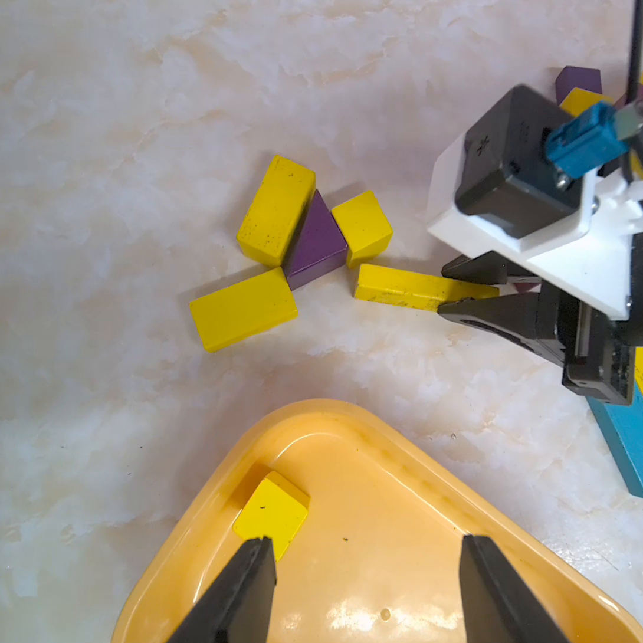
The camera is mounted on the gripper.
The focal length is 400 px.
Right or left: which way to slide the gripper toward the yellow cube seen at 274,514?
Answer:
left
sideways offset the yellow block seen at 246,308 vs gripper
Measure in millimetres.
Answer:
71 mm to the left
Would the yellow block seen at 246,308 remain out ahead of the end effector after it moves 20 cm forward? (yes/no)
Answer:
no
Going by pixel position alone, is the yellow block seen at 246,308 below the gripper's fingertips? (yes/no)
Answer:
no
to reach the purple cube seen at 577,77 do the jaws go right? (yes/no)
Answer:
yes
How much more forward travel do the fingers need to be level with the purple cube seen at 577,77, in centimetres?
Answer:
29 cm
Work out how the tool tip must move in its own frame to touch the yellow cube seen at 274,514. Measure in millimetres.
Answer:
47 mm to the left, then 84 mm down, then 85 mm forward
